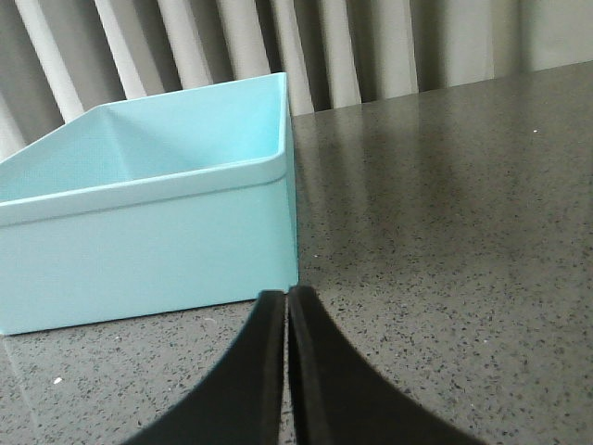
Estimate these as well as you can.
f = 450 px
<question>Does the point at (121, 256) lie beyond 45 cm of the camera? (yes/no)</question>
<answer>No.</answer>
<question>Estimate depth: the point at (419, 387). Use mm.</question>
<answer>226</answer>
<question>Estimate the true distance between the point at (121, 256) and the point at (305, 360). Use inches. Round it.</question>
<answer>9</answer>
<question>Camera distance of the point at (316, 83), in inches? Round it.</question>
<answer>30</answer>
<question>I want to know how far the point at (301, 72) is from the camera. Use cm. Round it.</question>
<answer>73</answer>
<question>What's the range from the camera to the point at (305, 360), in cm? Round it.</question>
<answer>8</answer>
